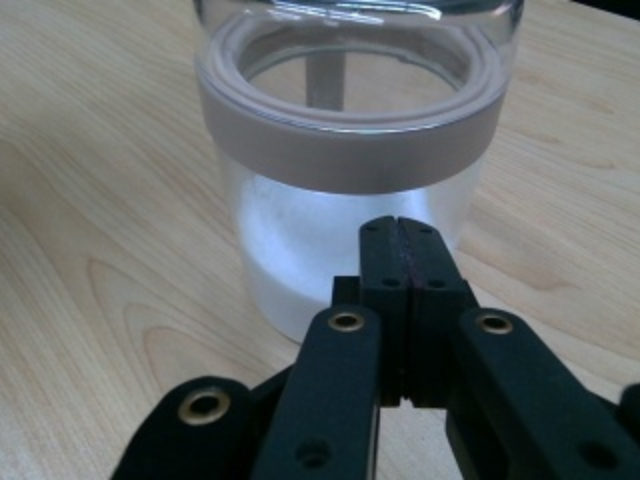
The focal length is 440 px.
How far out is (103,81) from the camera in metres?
0.289

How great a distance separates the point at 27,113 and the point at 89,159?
6.5cm

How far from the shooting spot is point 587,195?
20.8 centimetres

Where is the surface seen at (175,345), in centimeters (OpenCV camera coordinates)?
(-5.1, 3.7, 15.9)

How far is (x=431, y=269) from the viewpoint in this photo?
8.4 cm

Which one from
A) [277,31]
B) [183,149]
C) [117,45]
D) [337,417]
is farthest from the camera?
[117,45]

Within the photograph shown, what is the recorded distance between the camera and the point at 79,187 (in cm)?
21.8

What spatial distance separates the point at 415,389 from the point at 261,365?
0.082 m

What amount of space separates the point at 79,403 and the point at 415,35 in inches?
6.13

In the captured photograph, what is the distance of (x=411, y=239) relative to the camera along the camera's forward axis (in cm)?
9.7

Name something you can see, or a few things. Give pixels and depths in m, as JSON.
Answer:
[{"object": "jar", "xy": [357, 181], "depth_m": 0.093}]

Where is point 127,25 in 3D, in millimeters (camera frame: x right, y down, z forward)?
(-148, -166, 348)

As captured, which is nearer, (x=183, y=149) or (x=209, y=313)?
(x=209, y=313)

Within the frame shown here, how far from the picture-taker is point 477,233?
0.630 feet

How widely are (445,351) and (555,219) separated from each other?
0.496ft

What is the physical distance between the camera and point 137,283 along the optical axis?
0.585 ft

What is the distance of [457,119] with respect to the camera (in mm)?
89

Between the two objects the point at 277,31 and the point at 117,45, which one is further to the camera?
the point at 117,45
